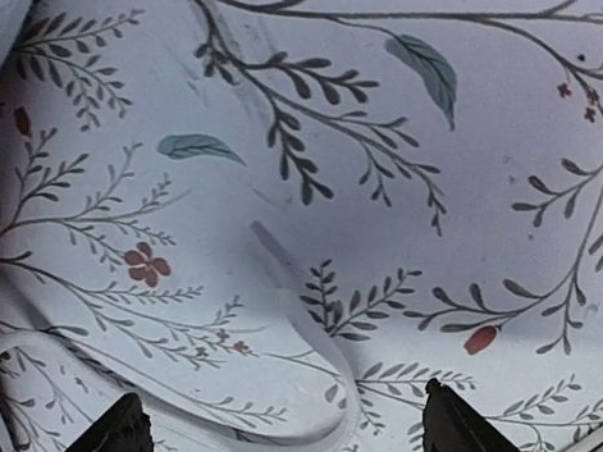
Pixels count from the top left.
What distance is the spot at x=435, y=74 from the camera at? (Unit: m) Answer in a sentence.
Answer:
Along the camera's viewing axis, the spot at x=435, y=74 is 0.103 metres out.
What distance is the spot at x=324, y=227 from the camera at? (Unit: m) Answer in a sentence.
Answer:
Along the camera's viewing axis, the spot at x=324, y=227 is 0.116 metres out.
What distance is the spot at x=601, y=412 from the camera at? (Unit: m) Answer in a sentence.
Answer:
Along the camera's viewing axis, the spot at x=601, y=412 is 0.124 metres out.
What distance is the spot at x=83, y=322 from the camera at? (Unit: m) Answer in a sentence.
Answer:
Along the camera's viewing axis, the spot at x=83, y=322 is 0.133 metres out.
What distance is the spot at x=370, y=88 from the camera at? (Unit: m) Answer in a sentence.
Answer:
Along the camera's viewing axis, the spot at x=370, y=88 is 0.106 metres out.
